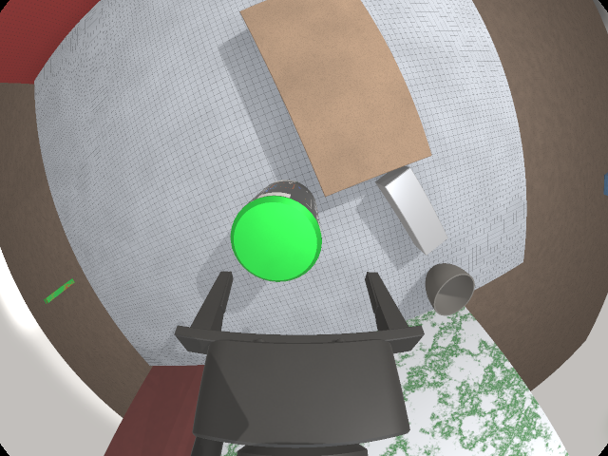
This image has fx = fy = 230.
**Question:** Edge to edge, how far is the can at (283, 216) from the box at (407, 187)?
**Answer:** about 3.0 inches

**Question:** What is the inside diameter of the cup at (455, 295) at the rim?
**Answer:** about 2.5 inches

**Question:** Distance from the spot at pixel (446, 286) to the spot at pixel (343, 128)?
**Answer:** about 11.0 inches

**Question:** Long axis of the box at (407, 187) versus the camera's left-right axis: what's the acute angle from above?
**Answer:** about 51 deg

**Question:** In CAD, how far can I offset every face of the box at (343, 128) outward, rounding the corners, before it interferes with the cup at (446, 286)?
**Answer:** about 6.0 inches

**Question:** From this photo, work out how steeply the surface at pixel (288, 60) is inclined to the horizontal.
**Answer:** about 0 deg

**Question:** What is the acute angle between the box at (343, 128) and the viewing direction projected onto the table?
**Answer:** about 26 deg

